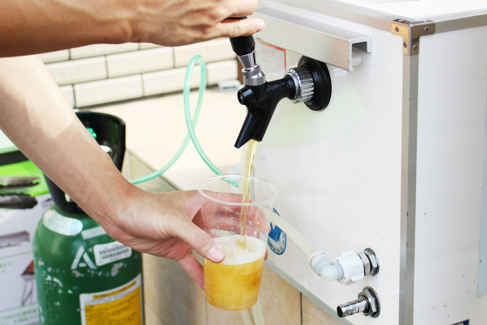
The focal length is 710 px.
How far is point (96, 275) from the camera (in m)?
1.034
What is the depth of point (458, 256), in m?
0.650
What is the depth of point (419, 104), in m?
0.596
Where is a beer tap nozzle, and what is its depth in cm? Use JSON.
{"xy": [275, 90], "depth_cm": 67.3}
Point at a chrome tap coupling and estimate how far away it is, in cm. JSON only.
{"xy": [302, 84], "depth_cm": 68.2}
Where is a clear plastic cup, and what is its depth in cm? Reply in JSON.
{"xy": [227, 235], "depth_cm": 74.3}
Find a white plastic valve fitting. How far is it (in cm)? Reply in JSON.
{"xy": [338, 267], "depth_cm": 66.6}
